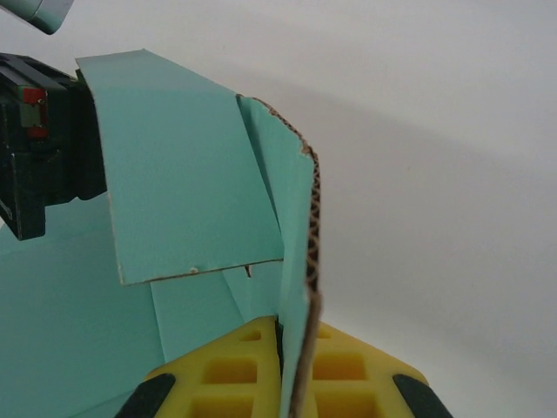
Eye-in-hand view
Question: Tell me whether the surface at [48, 170] is closer to the camera than the surface at [517, 349].
A. No
B. Yes
Answer: B.

Question: Find which of the surface at [535, 164] and the surface at [521, 329] lies farther from the camera.
A. the surface at [521, 329]
B. the surface at [535, 164]
Answer: B.

Question: Depth-wise, how much farther is the surface at [161, 17] than the surface at [438, 246]?
A. 15.4 cm
B. 25.6 cm
C. 42.7 cm
Answer: A.

Question: Would you say the surface at [478, 384] sits under 10 cm away from the camera?
A. No
B. Yes
Answer: A.

